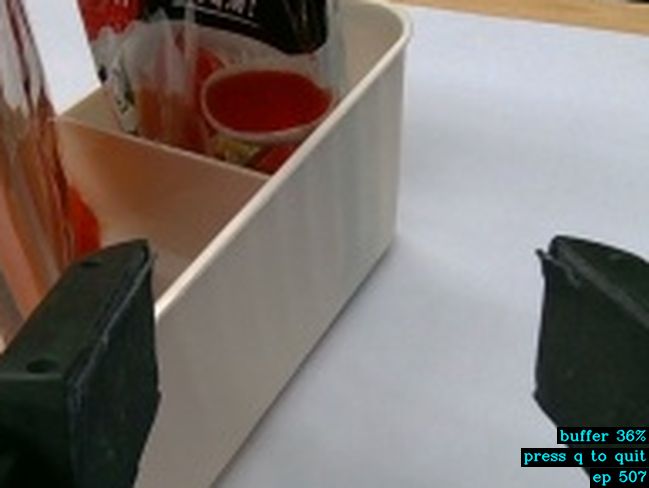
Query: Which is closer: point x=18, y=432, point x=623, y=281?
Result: The closer one is point x=18, y=432.
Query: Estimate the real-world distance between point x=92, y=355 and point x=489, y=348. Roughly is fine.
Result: It's about 203 mm.
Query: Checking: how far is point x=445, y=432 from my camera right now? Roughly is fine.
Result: Close to 234 mm.
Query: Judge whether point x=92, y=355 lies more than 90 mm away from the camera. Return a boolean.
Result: false
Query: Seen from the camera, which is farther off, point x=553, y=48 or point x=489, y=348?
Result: point x=553, y=48
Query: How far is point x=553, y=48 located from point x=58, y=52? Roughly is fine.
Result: Roughly 293 mm in a straight line.
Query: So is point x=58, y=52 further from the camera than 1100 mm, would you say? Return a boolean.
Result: false
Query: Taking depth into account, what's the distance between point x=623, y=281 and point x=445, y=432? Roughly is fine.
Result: That's roughly 157 mm.
